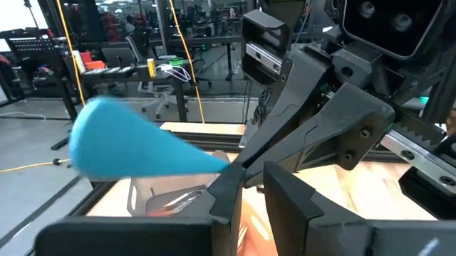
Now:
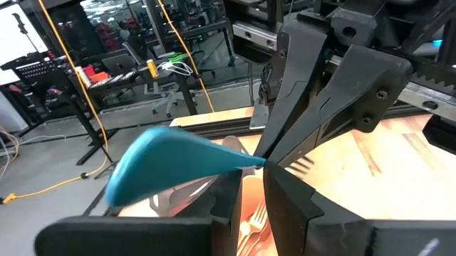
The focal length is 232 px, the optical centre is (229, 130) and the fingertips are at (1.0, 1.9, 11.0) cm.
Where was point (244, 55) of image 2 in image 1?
[250, 75]
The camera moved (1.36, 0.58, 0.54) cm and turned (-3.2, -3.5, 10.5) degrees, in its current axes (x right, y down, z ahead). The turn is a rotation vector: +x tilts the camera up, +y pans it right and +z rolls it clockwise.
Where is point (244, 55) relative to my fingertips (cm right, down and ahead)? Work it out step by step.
Match in image 1: (250, 75)
Lens distortion: small
With the camera's turn undone = (250, 75) rotated by (3.2, 3.5, -10.5) degrees = (253, 56)
Shift in x = 253 - 244 = 9 px, too small to triangulate
Depth by eye: about 19.7 cm
Right of the camera = (x - centre x) * depth / focal length = (244 - 229) * 19.7 / 232 = 1.3 cm
Down from the camera = (y - centre y) * depth / focal length = (55 - 130) * 19.7 / 232 = -6.4 cm
Offset = (right, down, depth) - fingertips = (1.3, -6.4, 19.7) - (1.0, 1.9, 11.0) = (0.3, -8.3, 8.7) cm
Between the fingers? no
